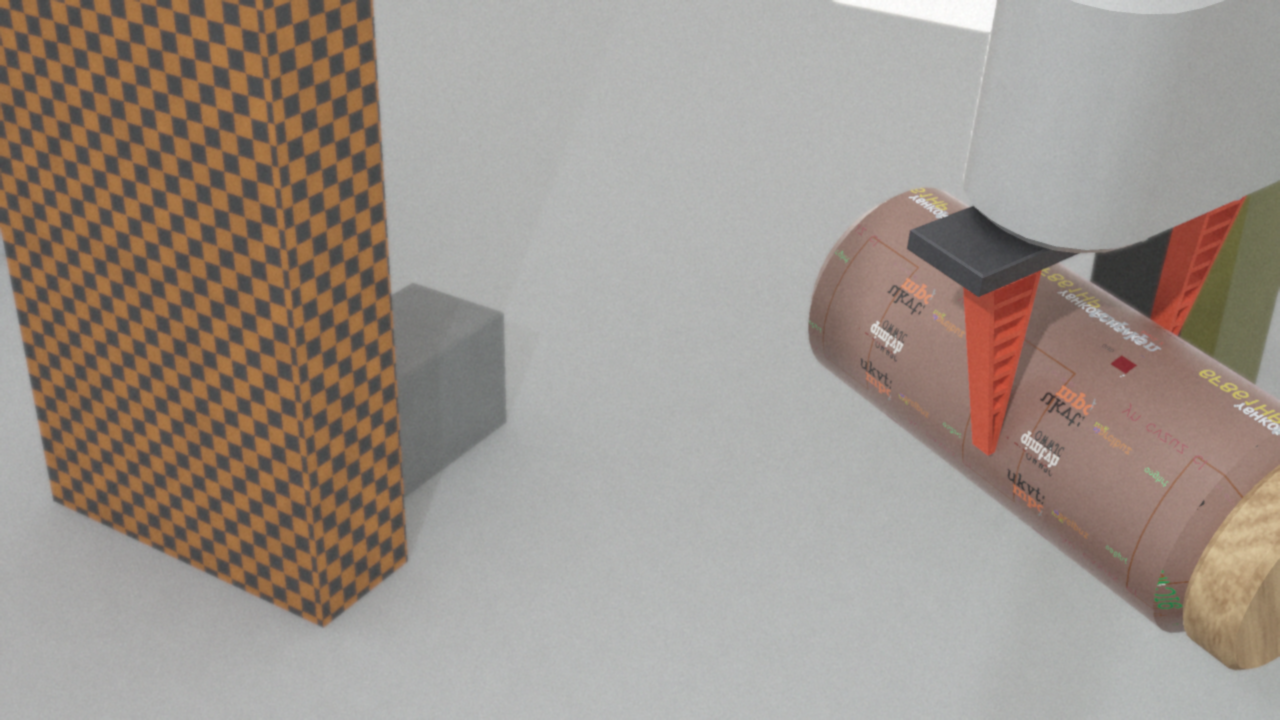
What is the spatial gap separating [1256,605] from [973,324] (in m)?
0.090

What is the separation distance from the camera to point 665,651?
209.4 cm

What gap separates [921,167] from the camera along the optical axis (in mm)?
3517

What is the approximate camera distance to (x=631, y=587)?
7.246 feet

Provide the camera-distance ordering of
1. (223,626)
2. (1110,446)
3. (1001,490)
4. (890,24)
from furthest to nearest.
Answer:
(890,24)
(223,626)
(1001,490)
(1110,446)

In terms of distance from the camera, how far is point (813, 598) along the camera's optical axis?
2.196 metres

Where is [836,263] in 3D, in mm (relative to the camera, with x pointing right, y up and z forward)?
(55, 27, 448)

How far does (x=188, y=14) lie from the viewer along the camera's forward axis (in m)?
1.763

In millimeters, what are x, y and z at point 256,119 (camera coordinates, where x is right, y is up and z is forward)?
(-424, 266, 1775)

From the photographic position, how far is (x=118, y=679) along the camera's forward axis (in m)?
2.024

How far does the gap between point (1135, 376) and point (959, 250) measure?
0.067 metres

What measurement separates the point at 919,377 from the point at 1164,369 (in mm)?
64

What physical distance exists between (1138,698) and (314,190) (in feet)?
3.934

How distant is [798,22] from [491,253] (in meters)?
1.631

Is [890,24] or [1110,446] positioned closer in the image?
[1110,446]

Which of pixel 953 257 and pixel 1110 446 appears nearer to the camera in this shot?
pixel 953 257

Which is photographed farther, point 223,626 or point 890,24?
point 890,24

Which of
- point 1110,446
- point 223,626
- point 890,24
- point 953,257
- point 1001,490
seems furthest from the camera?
point 890,24

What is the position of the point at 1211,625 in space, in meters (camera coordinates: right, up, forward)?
(0.132, -0.062, 0.372)

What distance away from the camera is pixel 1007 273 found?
0.354 meters

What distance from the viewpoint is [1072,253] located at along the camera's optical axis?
366mm

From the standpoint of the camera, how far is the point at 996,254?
0.356 m

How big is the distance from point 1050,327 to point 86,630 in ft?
6.311
